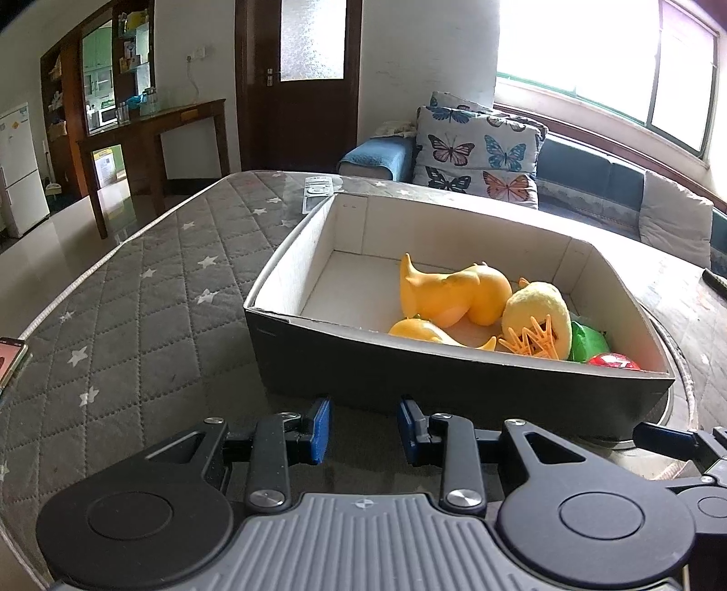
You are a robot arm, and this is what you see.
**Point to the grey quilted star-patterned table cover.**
[136, 309]

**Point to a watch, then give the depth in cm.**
This photo doesn't show any watch.

